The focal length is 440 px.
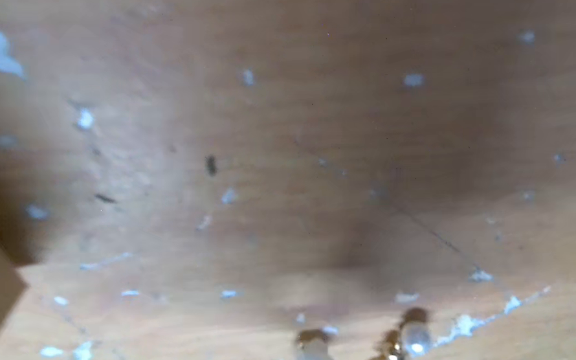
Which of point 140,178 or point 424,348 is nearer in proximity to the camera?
point 140,178

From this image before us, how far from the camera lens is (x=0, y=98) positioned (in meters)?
0.079

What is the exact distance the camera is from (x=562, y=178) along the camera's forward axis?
0.299 ft

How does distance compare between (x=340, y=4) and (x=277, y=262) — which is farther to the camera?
(x=277, y=262)

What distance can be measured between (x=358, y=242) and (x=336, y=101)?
0.032 meters

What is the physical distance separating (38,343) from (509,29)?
4.84 inches

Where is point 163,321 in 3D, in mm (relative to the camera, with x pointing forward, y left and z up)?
(107, 30, -32)

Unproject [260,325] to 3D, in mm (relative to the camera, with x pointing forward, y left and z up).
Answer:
(109, 7, -34)

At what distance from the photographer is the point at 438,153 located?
0.087 meters

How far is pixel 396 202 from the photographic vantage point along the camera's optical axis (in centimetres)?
9.3

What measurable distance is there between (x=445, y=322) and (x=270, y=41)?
81mm

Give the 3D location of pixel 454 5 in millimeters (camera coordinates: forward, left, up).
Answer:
(73, -29, 28)

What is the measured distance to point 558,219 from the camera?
9.6 cm

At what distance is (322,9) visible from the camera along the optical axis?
0.073 m

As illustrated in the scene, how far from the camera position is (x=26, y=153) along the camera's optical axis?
85 mm

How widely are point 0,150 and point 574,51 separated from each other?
108 mm

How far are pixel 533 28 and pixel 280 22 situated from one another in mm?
45

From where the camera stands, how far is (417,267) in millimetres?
102

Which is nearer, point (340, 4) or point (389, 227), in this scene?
point (340, 4)

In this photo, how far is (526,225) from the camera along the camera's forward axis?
0.097 meters

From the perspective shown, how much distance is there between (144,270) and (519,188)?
0.278ft
